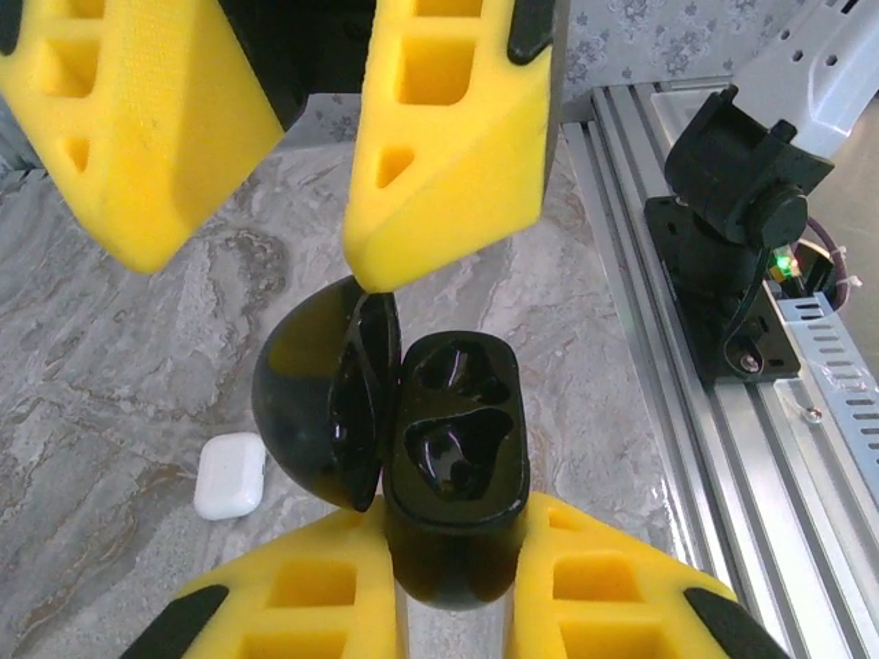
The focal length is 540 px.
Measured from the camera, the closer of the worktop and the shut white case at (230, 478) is the shut white case.
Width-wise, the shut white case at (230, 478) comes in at 4.4 cm.
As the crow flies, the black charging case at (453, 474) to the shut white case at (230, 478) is 32.7 cm.
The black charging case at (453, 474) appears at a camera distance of 7.6 cm.
